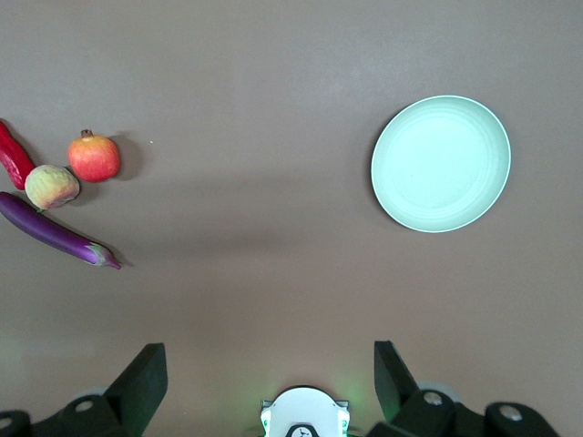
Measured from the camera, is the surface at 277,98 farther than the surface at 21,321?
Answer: no
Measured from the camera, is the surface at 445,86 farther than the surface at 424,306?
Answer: no
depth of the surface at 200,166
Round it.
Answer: approximately 25 inches
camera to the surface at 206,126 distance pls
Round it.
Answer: approximately 24 inches
